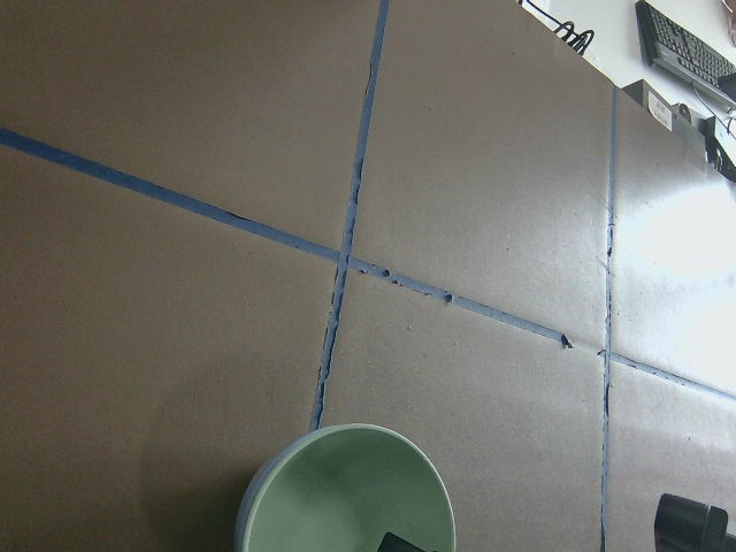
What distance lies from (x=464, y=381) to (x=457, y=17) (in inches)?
15.70

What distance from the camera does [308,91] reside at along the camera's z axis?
0.46 m

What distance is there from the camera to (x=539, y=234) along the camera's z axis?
2.044 ft

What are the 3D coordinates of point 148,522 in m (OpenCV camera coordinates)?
(-0.139, 0.154, 0.338)

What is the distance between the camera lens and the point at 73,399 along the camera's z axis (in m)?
0.33

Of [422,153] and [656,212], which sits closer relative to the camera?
[422,153]

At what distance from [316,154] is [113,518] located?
0.31 m

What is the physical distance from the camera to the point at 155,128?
14.97 inches

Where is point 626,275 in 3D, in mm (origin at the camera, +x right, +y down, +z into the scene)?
(347, -5, 721)

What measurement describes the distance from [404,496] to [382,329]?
0.14 meters

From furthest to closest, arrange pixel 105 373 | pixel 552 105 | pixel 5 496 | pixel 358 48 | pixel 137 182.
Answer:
pixel 552 105
pixel 358 48
pixel 137 182
pixel 105 373
pixel 5 496

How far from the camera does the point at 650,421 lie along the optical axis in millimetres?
698

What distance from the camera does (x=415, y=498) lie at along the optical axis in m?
0.39

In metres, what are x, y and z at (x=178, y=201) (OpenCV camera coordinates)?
(-0.135, -0.055, 0.382)

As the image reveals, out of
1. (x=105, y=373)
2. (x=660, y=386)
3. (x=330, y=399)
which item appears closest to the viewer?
(x=105, y=373)

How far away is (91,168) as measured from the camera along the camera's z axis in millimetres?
351

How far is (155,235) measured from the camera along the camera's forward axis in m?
0.37

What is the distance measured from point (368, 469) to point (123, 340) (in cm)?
19.5

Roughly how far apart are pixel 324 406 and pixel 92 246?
0.20 m

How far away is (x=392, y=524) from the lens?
39.9 cm

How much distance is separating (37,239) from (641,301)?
27.83 inches

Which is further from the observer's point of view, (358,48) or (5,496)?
(358,48)

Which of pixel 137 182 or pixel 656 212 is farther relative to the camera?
pixel 656 212
